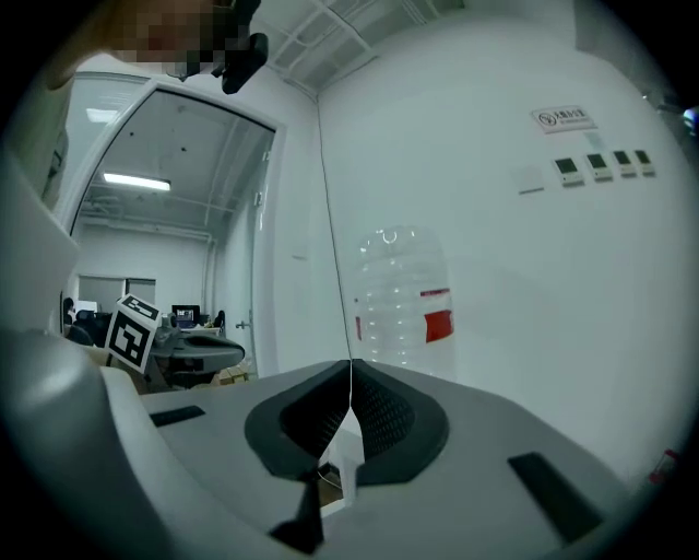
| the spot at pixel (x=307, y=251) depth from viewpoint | 91.6 centimeters |
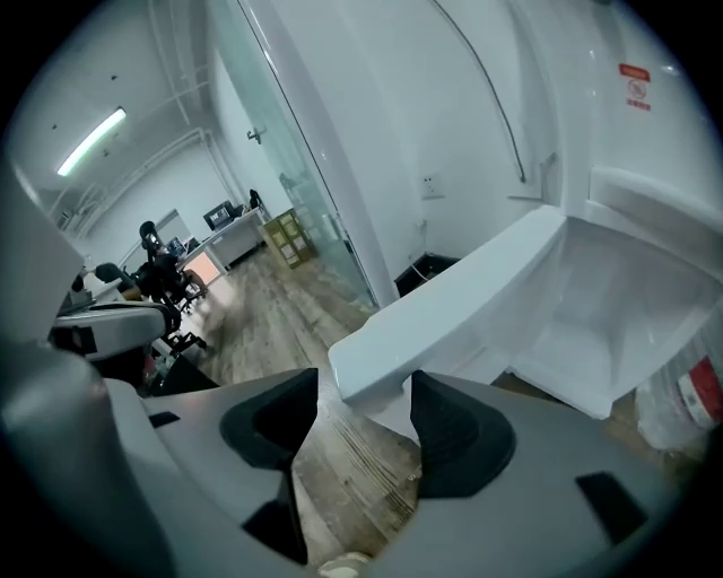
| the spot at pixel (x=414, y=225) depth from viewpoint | 61.4 centimeters |
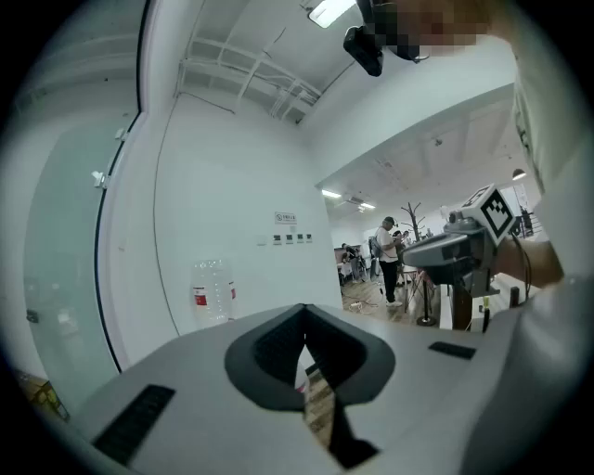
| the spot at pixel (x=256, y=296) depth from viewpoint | 105.1 centimeters |
